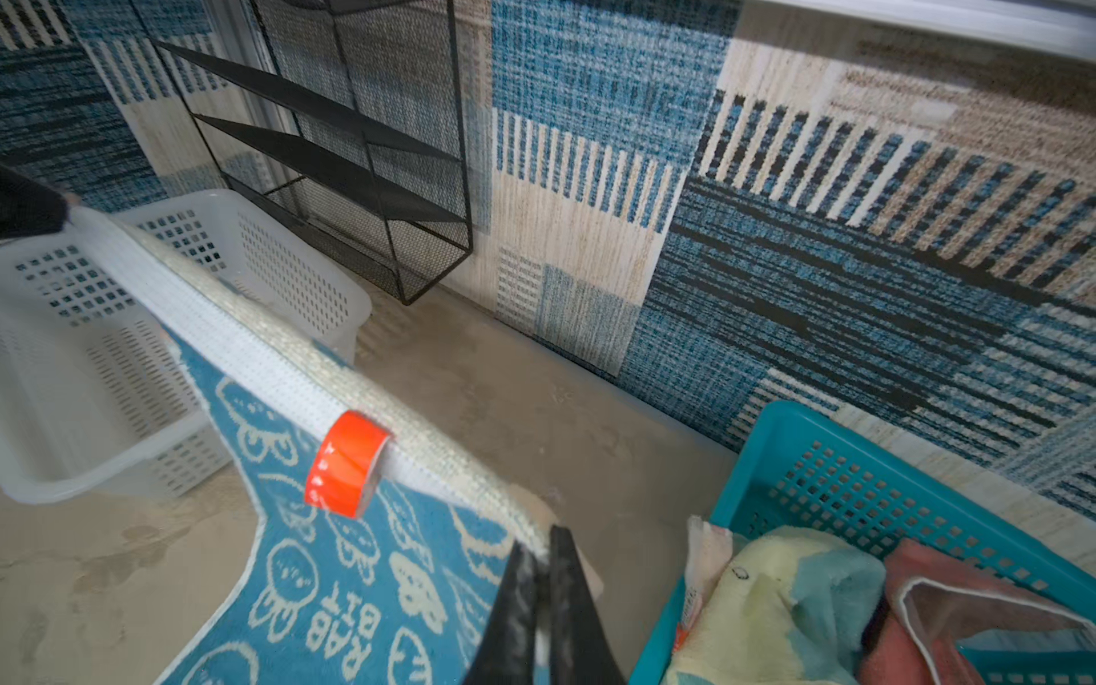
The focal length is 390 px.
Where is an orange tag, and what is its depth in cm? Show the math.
Pixel: (355, 438)
Edges: (318, 452), (372, 473)
Size in pixels = √((372 - 318)² + (473 - 452)²) = 58 px
Actual size ≈ 1.5 cm
Distance from the camera = focal length × actual size / size in pixels = 390 × 1.5 / 58 = 10.1 cm
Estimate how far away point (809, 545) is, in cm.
26.9
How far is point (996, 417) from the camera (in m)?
0.31
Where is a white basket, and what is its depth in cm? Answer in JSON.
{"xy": [104, 422], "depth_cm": 38.8}
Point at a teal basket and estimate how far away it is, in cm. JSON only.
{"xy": [812, 476], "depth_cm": 36.2}
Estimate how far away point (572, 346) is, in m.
0.53
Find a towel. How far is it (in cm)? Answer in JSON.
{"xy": [797, 593], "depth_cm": 25.6}
